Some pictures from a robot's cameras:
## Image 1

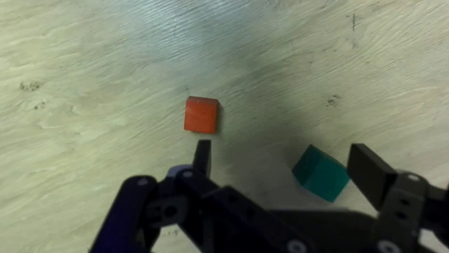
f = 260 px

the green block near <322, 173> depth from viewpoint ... 33.0 centimeters
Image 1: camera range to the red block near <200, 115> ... 32.3 centimeters
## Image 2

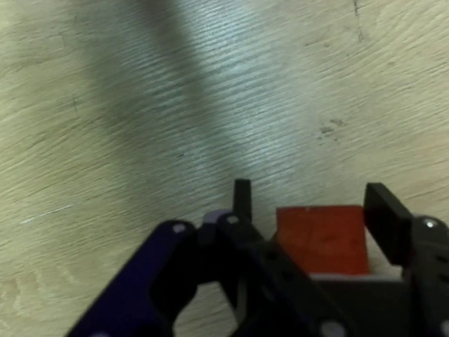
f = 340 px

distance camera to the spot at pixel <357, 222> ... 16.2 centimeters
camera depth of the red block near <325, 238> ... 16.2 centimeters
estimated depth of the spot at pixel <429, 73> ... 24.8 centimeters
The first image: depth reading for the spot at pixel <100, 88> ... 33.9 centimeters
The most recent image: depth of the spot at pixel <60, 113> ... 28.7 centimeters
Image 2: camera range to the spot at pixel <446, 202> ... 22.9 centimeters
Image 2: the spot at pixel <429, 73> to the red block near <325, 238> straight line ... 17.0 centimeters
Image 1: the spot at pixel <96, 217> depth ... 38.3 centimeters
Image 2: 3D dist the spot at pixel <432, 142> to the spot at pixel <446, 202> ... 4.3 centimeters
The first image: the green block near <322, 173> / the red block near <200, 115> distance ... 17.2 centimeters
